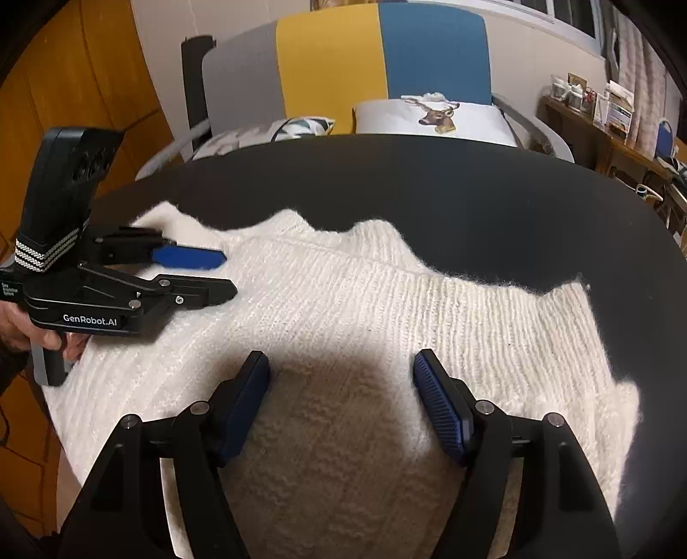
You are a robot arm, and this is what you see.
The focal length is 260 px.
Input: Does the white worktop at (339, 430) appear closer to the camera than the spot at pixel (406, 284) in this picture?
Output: I don't see any white worktop in this image.
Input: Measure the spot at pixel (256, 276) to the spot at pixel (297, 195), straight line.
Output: roughly 0.146 m
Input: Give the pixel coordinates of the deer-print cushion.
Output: (434, 114)
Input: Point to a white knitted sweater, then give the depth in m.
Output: (386, 309), 0.137 m
